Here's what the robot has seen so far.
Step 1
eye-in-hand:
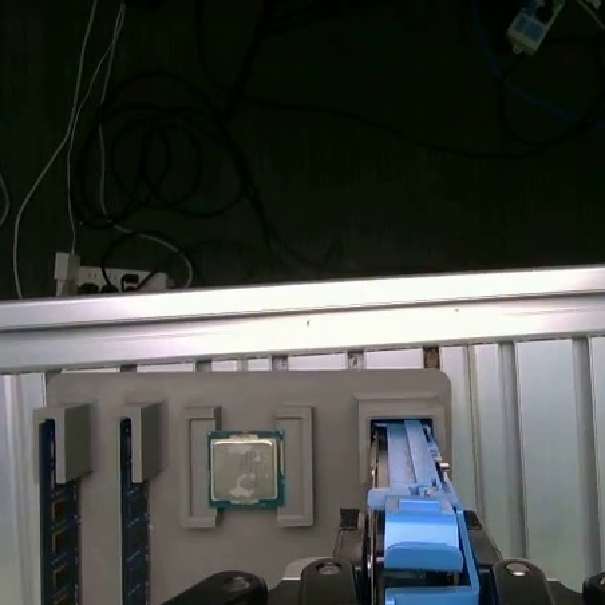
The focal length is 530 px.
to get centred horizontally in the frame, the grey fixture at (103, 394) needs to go right.
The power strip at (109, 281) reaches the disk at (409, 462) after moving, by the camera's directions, 57 centimeters right, 14 centimeters down and 90 centimeters back.
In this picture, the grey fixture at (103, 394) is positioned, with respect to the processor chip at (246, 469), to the left.
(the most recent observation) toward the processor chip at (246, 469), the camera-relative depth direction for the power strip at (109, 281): closer
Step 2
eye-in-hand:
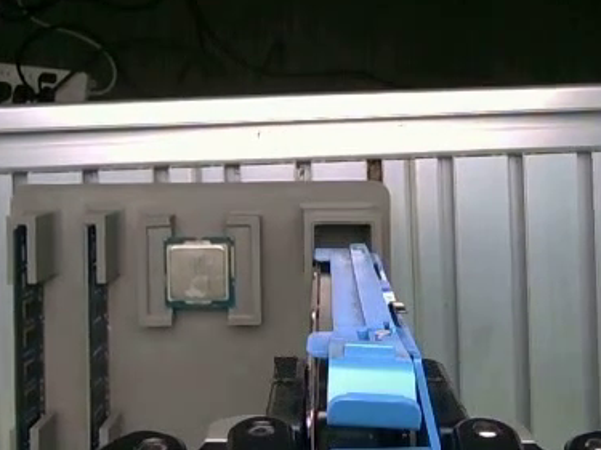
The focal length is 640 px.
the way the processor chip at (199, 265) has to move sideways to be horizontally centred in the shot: right.
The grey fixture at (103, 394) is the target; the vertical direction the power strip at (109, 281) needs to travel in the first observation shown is down.
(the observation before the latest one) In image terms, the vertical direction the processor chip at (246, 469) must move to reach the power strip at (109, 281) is up.
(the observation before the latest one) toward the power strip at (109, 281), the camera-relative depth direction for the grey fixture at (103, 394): farther
